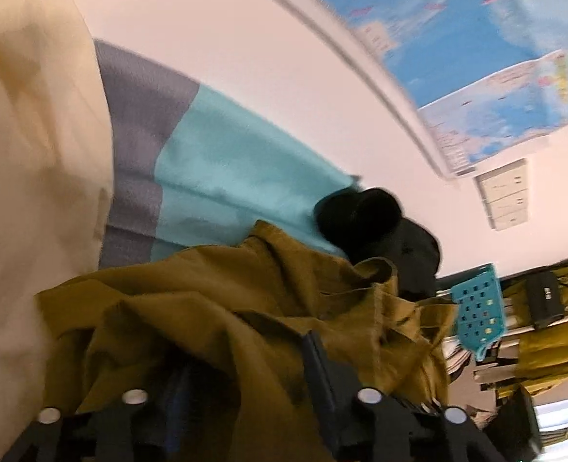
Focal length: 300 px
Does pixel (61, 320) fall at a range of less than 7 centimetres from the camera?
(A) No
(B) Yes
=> A
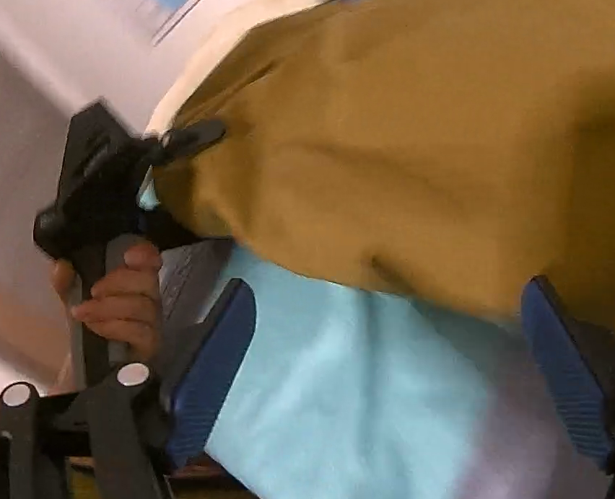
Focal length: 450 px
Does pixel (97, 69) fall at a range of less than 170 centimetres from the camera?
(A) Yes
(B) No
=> A
